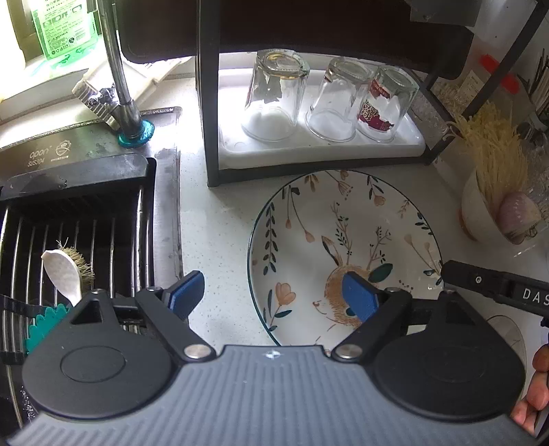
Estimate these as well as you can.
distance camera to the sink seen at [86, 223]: 26.1 centimeters
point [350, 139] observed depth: 27.3 centimeters
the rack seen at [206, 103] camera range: 14.3 centimeters
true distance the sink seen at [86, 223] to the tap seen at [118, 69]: 19.5 centimeters
